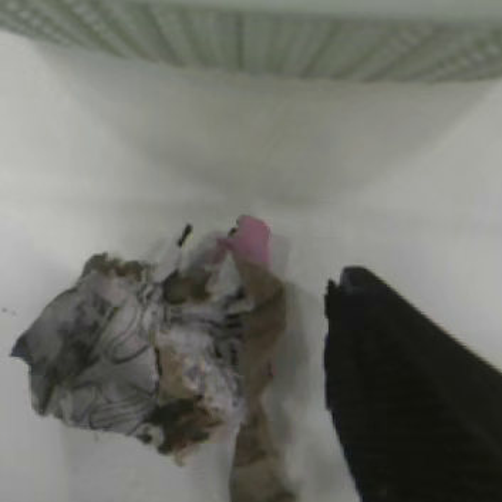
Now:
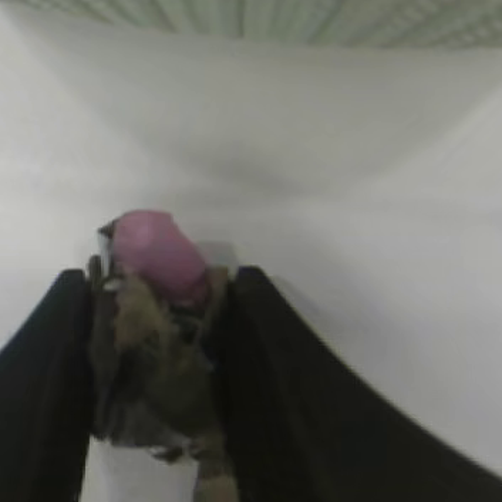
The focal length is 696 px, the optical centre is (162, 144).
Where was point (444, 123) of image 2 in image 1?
[417, 144]
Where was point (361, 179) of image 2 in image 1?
[345, 194]
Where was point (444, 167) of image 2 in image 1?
[417, 183]
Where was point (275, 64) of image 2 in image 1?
[269, 92]
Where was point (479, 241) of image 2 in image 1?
[448, 248]
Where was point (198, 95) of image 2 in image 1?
[202, 119]
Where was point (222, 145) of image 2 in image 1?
[223, 163]
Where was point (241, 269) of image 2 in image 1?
on the gripper
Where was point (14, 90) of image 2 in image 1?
[40, 113]
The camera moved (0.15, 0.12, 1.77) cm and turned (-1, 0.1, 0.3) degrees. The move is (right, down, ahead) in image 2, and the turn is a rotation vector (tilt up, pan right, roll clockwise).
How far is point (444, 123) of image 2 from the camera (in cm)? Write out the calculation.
In image 1: (417, 144)
Lens distortion: small
Corrected for the turn = (417, 144) rotated by (1, -0.1, -0.3) degrees = (416, 131)
Parallax in x = 416 - 444 = -28 px
Pixels from centre = 416 - 162 = 254 px
Depth = (focal length * move right - pixels from centre * move ahead) / parallax = (696 * 0.15 - 254 * 1.77) / (-28) = (104.4 - 449.58) / (-28) = -345.18 / (-28) = 12.3 cm
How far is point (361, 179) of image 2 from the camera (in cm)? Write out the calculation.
In image 1: (345, 194)
Lens distortion: small
Corrected for the turn = (345, 194) rotated by (1, -0.1, -0.3) degrees = (344, 181)
Parallax in x = 344 - 361 = -17 px
Pixels from centre = 344 - 162 = 182 px
Depth = (focal length * move right - pixels from centre * move ahead) / parallax = (696 * 0.15 - 182 * 1.77) / (-17) = (104.4 - 322.14) / (-17) = -217.74 / (-17) = 12.8 cm
